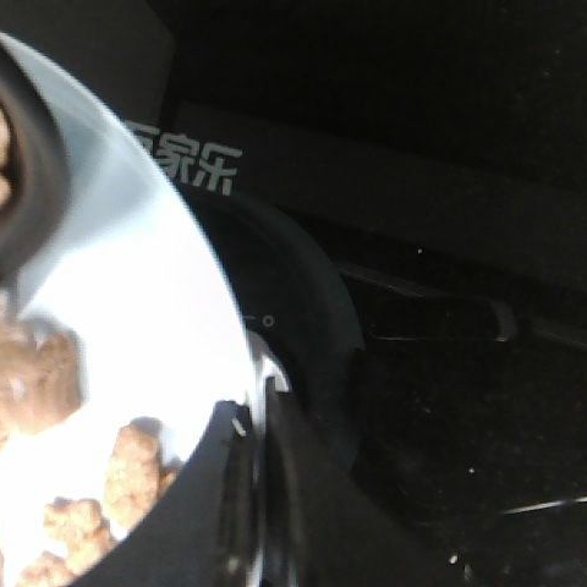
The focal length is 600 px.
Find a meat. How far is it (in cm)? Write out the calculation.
Pixel: (131, 492)
Edges: (125, 528), (141, 430)
Apparent span = √((141 - 125)² + (528 - 430)²) = 99 px
Real span ≈ 2.2 cm
Depth = focal length · real span / apparent span = 600 · 2.2 / 99 = 13.3 cm
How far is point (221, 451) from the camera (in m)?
0.091
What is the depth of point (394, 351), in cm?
17.2
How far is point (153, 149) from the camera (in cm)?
19.9
